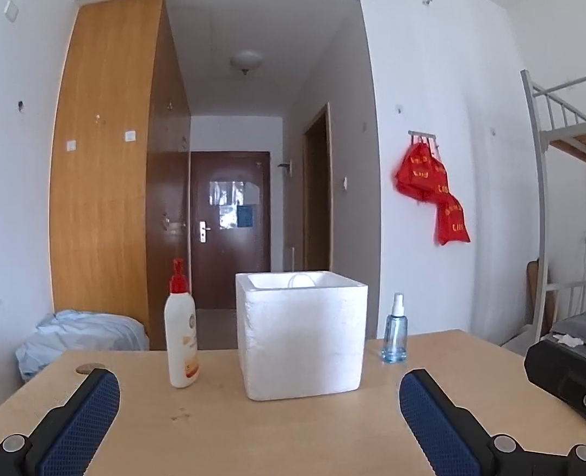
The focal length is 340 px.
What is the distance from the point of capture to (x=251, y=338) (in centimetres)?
41.9

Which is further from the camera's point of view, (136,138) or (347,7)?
(347,7)

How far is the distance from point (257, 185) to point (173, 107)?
187.8cm

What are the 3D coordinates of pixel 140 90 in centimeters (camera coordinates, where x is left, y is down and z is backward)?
(81.9, -85.2, -160.3)

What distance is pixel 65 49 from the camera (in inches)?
57.12

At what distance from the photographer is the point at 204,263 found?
4.098 metres

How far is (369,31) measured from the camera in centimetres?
178.6

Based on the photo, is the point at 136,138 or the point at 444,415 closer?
the point at 444,415

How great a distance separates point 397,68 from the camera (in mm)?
1821

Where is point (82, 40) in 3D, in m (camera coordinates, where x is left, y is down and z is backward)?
(1.234, -1.275, -1.498)

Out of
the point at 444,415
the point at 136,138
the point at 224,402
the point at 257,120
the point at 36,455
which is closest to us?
the point at 36,455

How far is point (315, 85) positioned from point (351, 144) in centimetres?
105.3

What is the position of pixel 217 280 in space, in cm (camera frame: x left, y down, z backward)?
(95.4, 54.0, -413.7)

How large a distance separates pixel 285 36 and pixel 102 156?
1691mm

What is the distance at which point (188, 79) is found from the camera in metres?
2.980

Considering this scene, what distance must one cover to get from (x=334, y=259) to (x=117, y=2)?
240.4 centimetres

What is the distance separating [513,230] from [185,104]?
328.1 centimetres

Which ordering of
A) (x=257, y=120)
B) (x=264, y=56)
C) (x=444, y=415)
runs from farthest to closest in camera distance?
(x=257, y=120), (x=264, y=56), (x=444, y=415)

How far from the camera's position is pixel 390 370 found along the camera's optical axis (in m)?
0.528

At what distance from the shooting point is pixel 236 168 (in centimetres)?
419.8

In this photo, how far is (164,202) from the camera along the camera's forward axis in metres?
2.188

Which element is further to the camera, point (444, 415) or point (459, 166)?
point (459, 166)

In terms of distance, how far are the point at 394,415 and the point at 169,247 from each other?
2372mm
